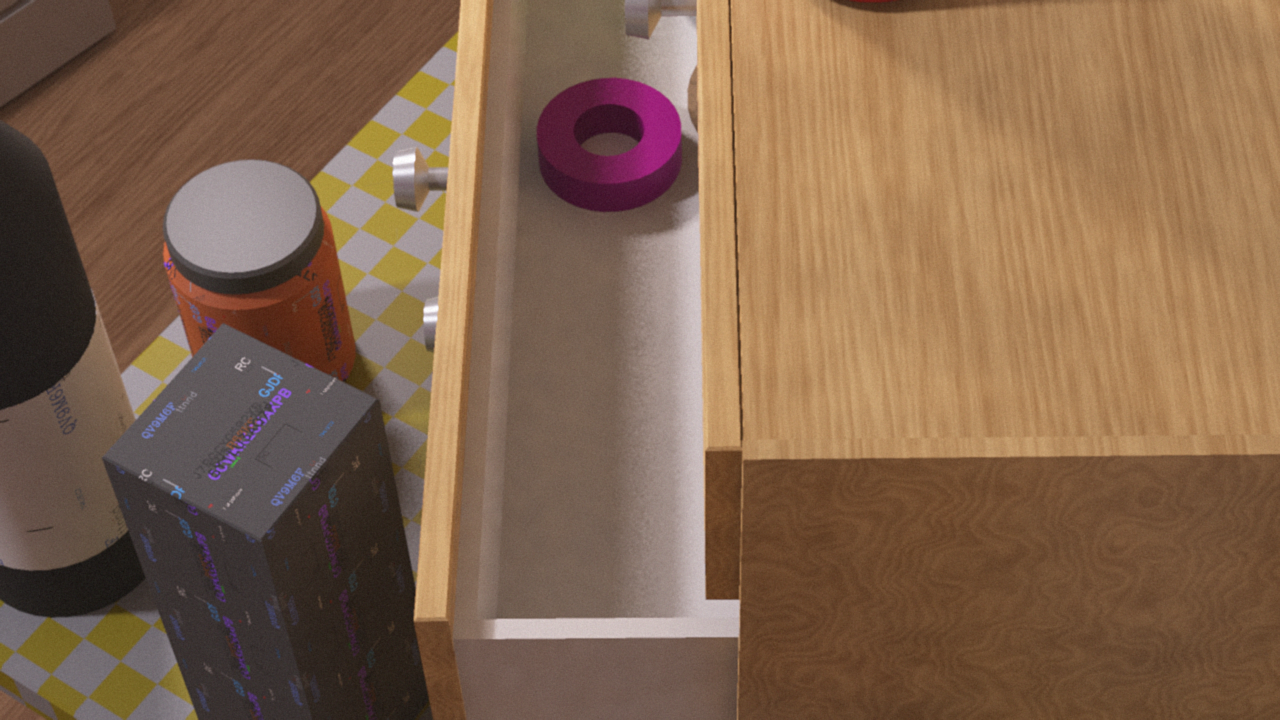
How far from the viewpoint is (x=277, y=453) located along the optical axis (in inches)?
31.75

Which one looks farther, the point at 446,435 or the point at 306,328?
the point at 306,328

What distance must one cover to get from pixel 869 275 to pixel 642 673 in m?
0.180

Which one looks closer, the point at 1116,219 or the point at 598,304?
the point at 1116,219

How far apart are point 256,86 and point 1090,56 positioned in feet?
4.972

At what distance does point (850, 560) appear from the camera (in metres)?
0.731

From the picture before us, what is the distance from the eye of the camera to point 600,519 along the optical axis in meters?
0.911

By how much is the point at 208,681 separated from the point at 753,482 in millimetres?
320

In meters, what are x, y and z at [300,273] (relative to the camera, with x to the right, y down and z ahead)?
(-0.153, -0.039, 1.016)

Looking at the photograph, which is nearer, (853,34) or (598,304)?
(853,34)

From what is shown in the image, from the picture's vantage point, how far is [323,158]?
213.8 cm

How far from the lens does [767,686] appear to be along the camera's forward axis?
79.6 cm

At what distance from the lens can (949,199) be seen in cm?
74.9

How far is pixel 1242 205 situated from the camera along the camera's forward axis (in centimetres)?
74.4

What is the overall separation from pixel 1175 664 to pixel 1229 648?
0.020m

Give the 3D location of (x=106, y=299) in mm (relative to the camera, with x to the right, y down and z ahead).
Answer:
(-481, -55, 2039)

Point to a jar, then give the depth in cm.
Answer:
[259, 263], 100.0 cm

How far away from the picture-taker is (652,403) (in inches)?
37.26
